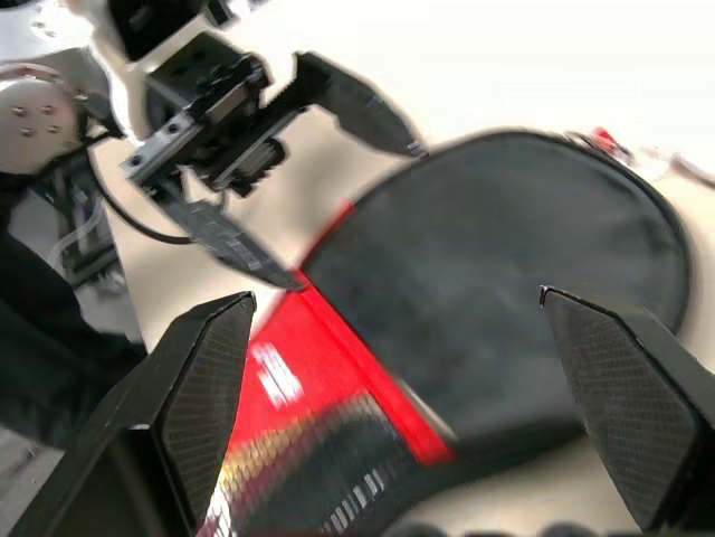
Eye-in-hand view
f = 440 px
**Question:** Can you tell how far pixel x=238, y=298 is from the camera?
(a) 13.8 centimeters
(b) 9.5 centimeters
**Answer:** b

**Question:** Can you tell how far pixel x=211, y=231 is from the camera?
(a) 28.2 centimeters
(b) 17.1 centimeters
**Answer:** b

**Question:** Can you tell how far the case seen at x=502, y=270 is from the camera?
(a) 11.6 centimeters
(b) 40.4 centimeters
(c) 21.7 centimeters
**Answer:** c

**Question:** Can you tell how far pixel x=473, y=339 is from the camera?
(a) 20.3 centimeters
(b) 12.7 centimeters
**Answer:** a

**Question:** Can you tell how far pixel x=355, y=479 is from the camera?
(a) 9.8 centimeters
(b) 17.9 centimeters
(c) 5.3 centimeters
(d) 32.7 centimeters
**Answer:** b

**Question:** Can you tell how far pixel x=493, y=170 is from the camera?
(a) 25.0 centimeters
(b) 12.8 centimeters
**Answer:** a

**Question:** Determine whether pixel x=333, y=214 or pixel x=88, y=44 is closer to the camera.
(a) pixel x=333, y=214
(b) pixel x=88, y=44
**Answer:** b

